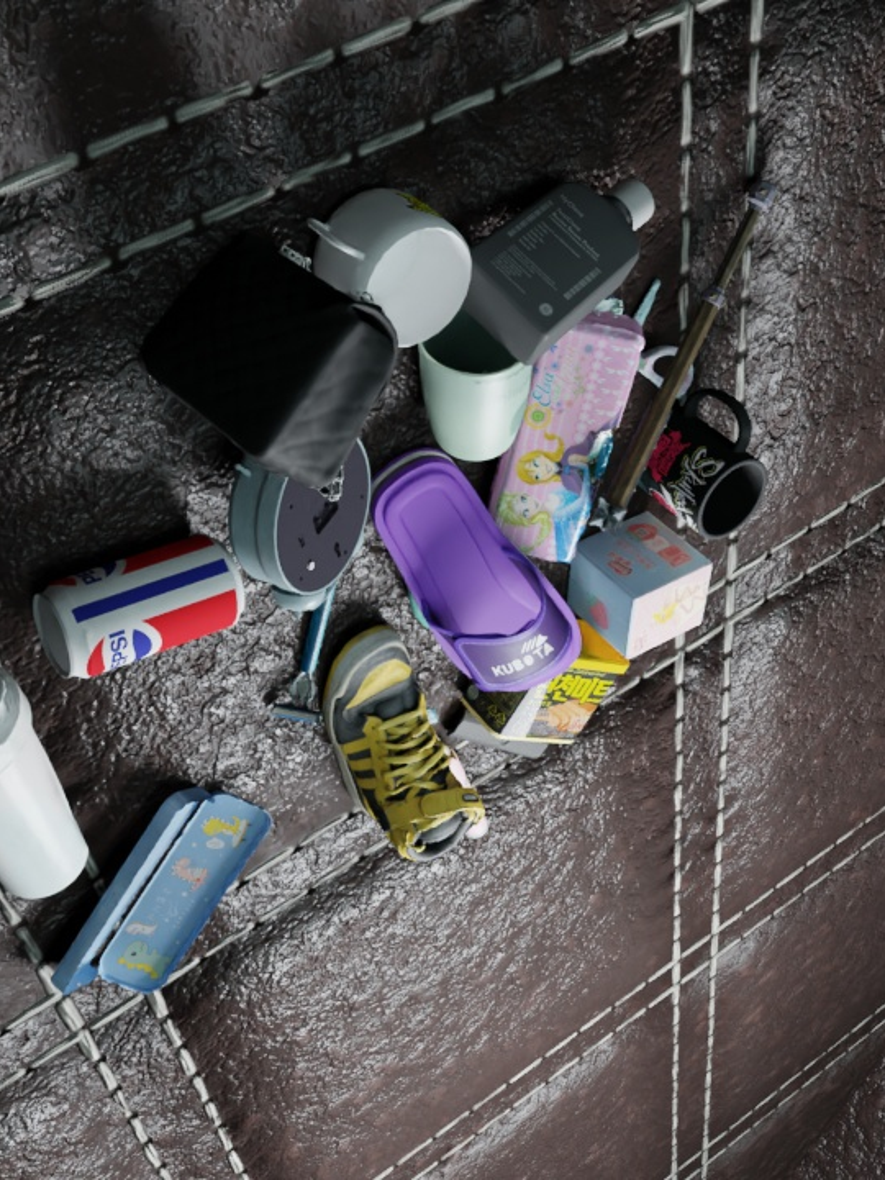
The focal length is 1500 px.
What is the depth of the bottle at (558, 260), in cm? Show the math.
Endpoints: (481, 326), (642, 183)
True span ≈ 15.7 cm
Span in pixels = √((642 − 481)² + (326 − 183)²) = 215 px
Depth = focal length × true span / span in pixels = 1500 × 15.7 / 215 = 109.5 cm
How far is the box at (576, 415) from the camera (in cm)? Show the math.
Endpoints: (609, 299), (523, 553)
True span ≈ 21.8 cm
Span in pixels = √((609 − 523)² + (553 − 299)²) = 268 px
Depth = focal length × true span / span in pixels = 1500 × 21.8 / 268 = 122.0 cm
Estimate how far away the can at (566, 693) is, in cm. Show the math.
Endpoints: (458, 737), (613, 646)
True span ≈ 16.9 cm
Span in pixels = √((613 − 458)² + (737 − 646)²) = 180 px
Depth = focal length × true span / span in pixels = 1500 × 16.9 / 180 = 140.8 cm
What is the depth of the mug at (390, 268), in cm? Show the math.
Endpoints: (310, 221), (440, 331)
True span ≈ 11.5 cm
Span in pixels = √((440 − 310)² + (331 − 221)²) = 170 px
Depth = focal length × true span / span in pixels = 1500 × 11.5 / 170 = 101.5 cm
